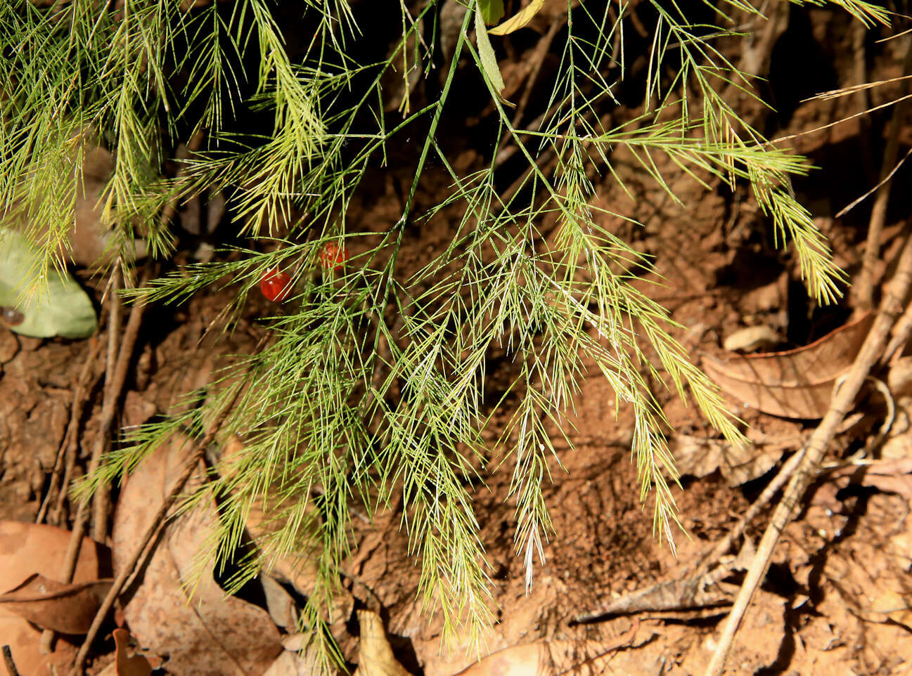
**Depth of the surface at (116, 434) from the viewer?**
The z-distance from the camera to the surface at (116, 434) is 26.0 cm.

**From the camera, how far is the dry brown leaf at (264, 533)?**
In this image, the depth of the dry brown leaf at (264, 533) is roughly 23.7 cm.

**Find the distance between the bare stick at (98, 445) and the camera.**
From where the picture was taken, the bare stick at (98, 445) is about 25.8 cm away.

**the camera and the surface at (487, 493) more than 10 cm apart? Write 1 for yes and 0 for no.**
1

